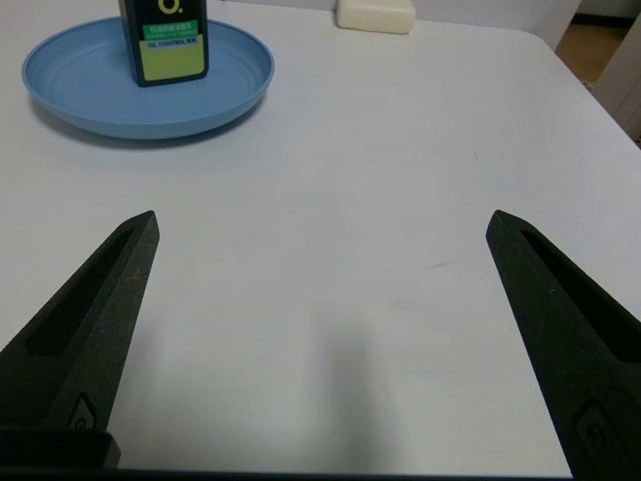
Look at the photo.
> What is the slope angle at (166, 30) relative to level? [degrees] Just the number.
87
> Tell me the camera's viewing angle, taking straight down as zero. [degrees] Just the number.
45
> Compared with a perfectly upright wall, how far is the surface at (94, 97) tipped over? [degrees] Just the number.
89
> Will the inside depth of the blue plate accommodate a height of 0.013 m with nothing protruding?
Yes
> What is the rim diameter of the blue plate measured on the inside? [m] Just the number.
0.188
